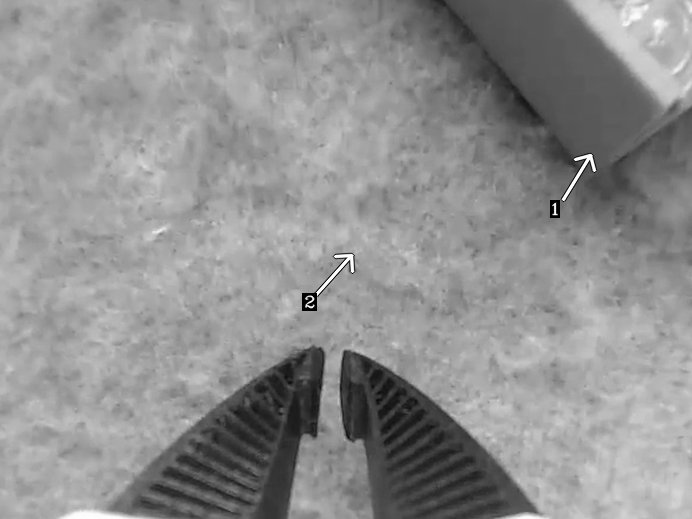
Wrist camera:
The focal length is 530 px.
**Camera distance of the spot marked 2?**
141mm.

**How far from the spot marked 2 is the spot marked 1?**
64mm.

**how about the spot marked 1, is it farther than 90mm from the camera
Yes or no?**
Yes.

